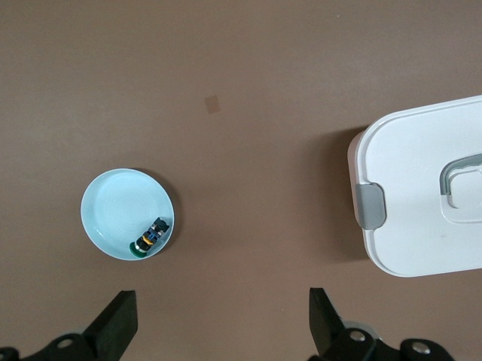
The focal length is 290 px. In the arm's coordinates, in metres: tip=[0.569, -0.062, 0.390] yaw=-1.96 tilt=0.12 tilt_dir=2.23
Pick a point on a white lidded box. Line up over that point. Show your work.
White lidded box: at (422, 195)
Where the gripper would land: (250, 176)
Error right in the picture ≈ 0.237 m
Error up in the picture ≈ -0.002 m
Picture right, in the arm's axes = (cos(yaw), sin(yaw)) = (cos(-1.96), sin(-1.96)) = (-0.379, -0.925)
Picture up, in the arm's axes = (-sin(yaw), cos(yaw)) = (0.925, -0.379)
Move = error right × picture right + error up × picture up = 0.237 × (-0.379, -0.925) + (-0.002) × (0.925, -0.379) = (-0.092, -0.218) m
Target = tip + move = (0.569, -0.062) + (-0.092, -0.218) = (0.477, -0.280) m
Distance to move = √((-0.092)² + (-0.218)²) = 0.237 m
Lined up to begin with (within 0.02 m)? 0.237 ≥ 0.02, so no
